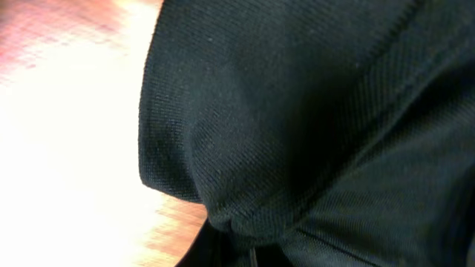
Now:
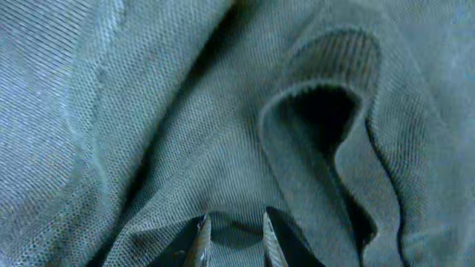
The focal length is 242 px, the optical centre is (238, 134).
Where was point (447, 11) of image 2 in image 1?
out of view
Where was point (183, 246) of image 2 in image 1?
on the gripper
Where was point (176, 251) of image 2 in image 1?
on the gripper
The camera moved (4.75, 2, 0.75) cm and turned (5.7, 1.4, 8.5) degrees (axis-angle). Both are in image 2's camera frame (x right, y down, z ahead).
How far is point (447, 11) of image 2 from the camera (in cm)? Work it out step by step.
Same point in image 1: out of view, so can't triangulate
Depth ≈ 8.4 cm
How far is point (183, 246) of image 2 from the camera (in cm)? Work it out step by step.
Same point in image 1: it moves with the camera, so can't triangulate
Depth ≈ 6.4 cm
